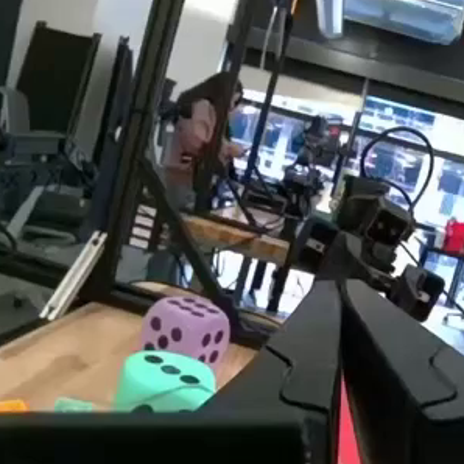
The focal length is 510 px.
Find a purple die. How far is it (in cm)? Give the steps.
Pixel: (187, 329)
Opposite edges: (145, 316), (227, 339)
Size in the image = √((227 − 145)² + (339 − 316)²) = 85 px
Actual size ≈ 10.2 cm
Distance from the camera = focal length × actual size / size in the image = 510 × 10.2 / 85 = 61.2 cm
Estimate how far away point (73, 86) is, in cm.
348.0
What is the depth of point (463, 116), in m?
4.610
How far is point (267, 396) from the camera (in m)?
0.061
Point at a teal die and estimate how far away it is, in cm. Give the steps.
Pixel: (167, 383)
Opposite edges: (119, 382), (215, 382)
Size in the image = 215 − 119 = 96 px
Actual size ≈ 7.9 cm
Distance from the camera = focal length × actual size / size in the image = 510 × 7.9 / 96 = 42.0 cm
